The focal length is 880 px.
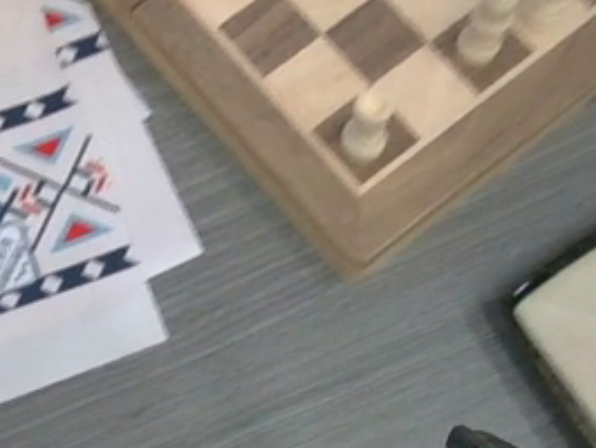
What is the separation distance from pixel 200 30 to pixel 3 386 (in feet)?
0.539

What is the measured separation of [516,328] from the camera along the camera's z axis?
0.339 m

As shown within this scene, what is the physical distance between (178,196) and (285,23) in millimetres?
82

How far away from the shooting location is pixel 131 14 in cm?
37.1

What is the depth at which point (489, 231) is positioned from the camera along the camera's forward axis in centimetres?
37.1

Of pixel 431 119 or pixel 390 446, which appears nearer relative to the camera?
pixel 390 446

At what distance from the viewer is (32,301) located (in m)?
0.348

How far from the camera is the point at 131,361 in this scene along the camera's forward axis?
1.123 feet

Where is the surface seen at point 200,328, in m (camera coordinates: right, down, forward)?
(-0.039, 0.042, 0.349)

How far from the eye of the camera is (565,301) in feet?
1.121

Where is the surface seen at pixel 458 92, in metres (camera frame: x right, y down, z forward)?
(0.062, -0.050, 0.364)

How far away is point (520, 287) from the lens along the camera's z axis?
0.342m

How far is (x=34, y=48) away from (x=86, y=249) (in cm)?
9.6

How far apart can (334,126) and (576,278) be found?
109 millimetres

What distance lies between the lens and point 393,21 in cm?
37.4

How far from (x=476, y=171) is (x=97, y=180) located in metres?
0.153

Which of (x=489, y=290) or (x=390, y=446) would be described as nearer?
(x=390, y=446)

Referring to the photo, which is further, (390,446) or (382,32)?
(382,32)

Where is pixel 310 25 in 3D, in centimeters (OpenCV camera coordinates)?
(0.4, -7.9, 37.1)

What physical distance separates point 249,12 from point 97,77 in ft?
0.234

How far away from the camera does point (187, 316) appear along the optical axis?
35.0 centimetres
